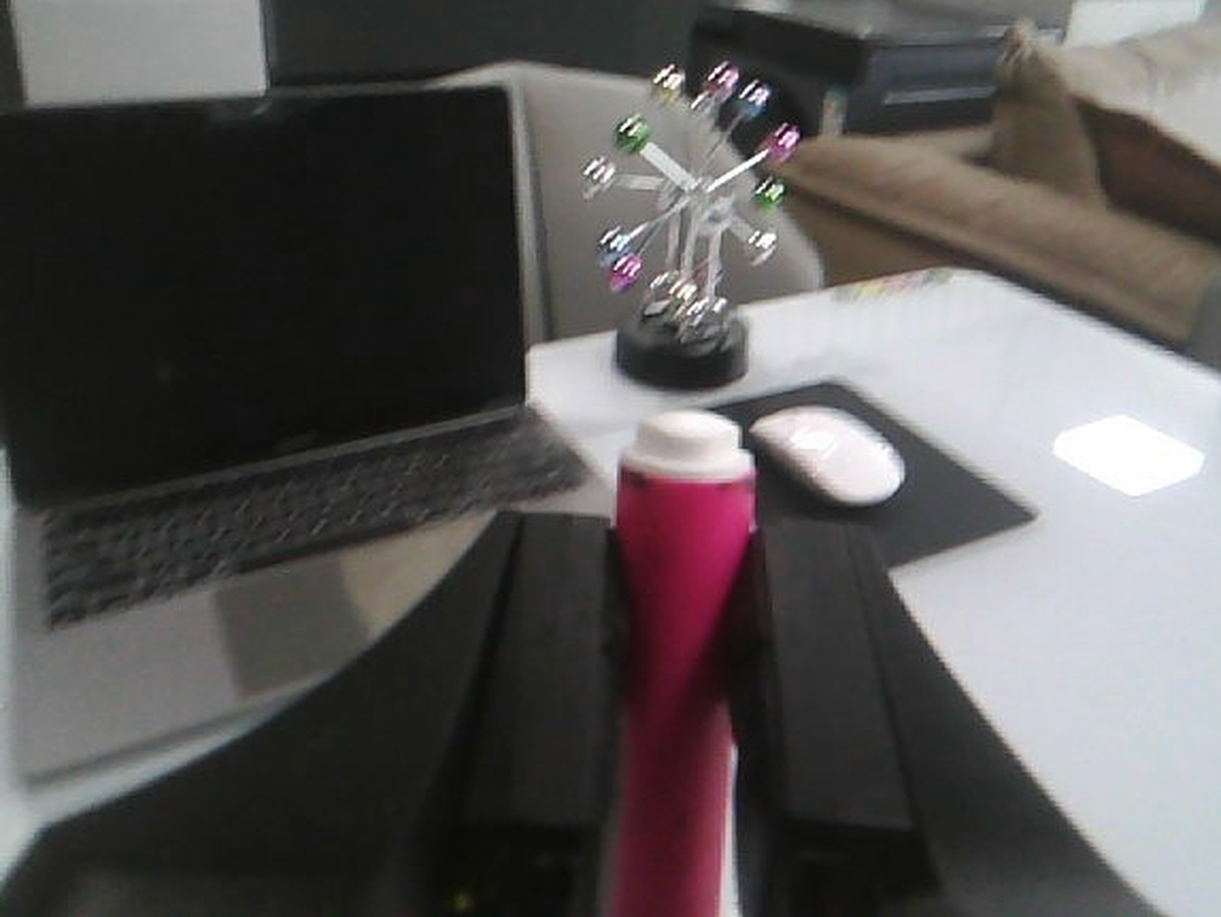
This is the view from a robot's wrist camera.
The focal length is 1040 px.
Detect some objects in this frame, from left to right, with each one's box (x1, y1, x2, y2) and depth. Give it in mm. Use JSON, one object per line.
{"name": "laptop", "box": [0, 85, 585, 774], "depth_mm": 619}
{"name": "gray chair", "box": [436, 62, 823, 343], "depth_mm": 1005}
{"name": "colorful ball desk sculpture", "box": [583, 64, 800, 387], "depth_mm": 770}
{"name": "black mouse pad", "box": [715, 383, 1036, 566], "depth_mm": 636}
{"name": "white computer mouse", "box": [751, 406, 906, 506], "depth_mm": 641}
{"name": "brown pillow", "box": [991, 19, 1106, 206], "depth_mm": 1740}

